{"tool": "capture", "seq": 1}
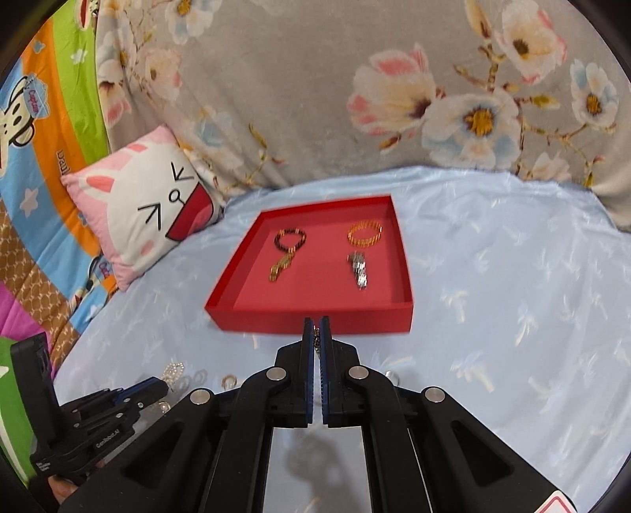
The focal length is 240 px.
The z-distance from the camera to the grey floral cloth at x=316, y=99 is 0.40 m.
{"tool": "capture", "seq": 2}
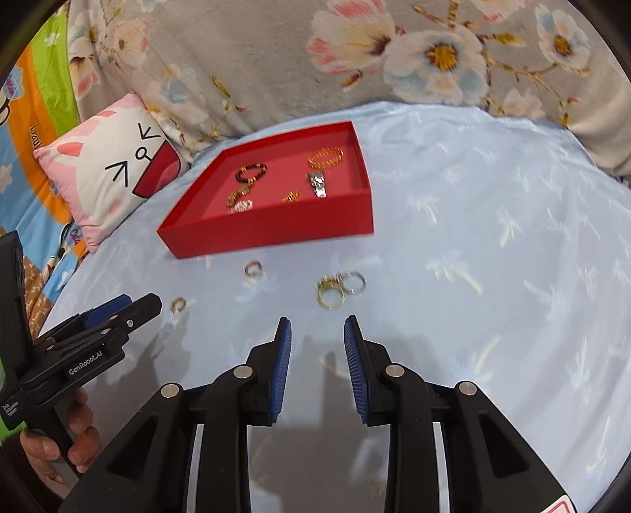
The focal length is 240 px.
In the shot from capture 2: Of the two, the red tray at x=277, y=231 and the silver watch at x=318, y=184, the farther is the silver watch.
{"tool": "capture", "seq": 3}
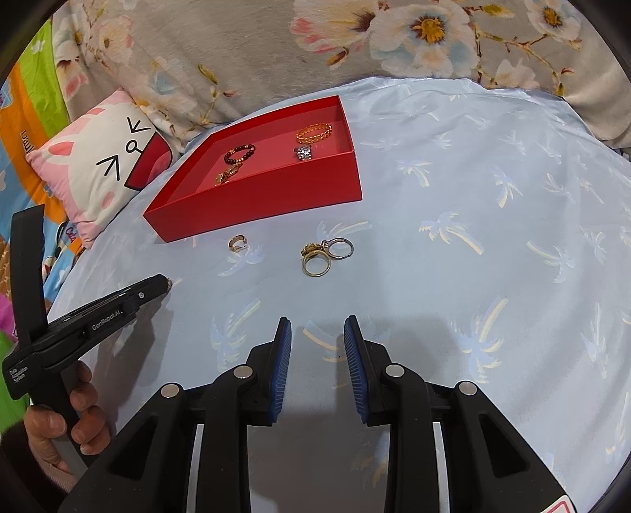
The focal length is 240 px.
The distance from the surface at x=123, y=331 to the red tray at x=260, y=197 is 0.20 m.
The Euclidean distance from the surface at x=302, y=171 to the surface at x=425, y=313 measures 0.14 m.
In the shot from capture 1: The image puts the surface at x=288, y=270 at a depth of 0.37 m.
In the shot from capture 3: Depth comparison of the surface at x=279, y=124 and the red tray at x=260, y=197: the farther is the surface at x=279, y=124.
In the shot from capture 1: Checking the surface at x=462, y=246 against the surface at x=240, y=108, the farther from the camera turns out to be the surface at x=240, y=108.
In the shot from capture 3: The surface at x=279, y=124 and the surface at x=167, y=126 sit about 0.41 m from each other.
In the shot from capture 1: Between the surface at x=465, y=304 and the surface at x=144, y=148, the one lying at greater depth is the surface at x=144, y=148.
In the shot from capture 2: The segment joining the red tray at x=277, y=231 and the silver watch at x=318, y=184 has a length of 0.10 m.
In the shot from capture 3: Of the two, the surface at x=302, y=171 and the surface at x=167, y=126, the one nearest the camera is the surface at x=302, y=171.
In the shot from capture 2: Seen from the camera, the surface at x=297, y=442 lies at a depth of 0.12 m.
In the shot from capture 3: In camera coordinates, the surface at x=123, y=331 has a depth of 0.19 m.
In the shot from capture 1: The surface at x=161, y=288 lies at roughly 0.42 m from the camera.
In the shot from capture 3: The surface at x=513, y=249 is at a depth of 0.14 m.
